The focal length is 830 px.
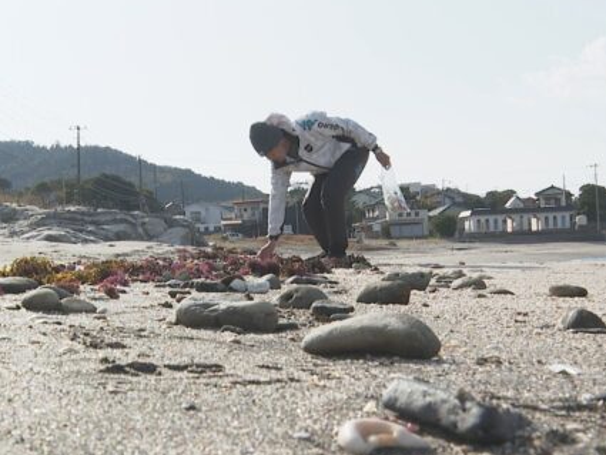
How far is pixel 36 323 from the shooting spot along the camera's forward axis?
4022mm

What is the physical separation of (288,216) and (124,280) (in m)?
49.4

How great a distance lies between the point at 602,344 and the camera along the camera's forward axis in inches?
146

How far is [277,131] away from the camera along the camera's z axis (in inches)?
345

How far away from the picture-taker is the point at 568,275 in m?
10.2

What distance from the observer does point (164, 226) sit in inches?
1406

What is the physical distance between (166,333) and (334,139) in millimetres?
5462

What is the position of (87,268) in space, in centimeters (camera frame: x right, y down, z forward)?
(-208, 40, 783)

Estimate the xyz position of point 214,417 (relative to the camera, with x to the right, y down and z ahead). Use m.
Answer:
(-0.23, 0.50, 2.16)

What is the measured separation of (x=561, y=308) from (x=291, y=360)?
9.13 feet

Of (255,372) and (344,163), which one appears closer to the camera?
(255,372)

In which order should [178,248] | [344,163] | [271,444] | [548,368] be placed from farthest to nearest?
[178,248] → [344,163] → [548,368] → [271,444]

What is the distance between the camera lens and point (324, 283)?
306 inches

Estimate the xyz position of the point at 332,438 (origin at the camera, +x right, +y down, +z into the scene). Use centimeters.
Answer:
(7, 50, 197)

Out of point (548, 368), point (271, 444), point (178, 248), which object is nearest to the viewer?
point (271, 444)

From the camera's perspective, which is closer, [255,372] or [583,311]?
[255,372]

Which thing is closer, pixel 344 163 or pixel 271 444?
pixel 271 444

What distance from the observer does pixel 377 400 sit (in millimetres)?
2346

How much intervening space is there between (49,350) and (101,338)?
1.27 feet

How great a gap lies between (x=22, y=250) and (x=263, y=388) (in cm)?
1232

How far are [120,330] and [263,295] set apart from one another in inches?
96.7

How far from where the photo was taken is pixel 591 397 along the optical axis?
8.01ft

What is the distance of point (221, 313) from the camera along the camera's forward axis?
4036 mm
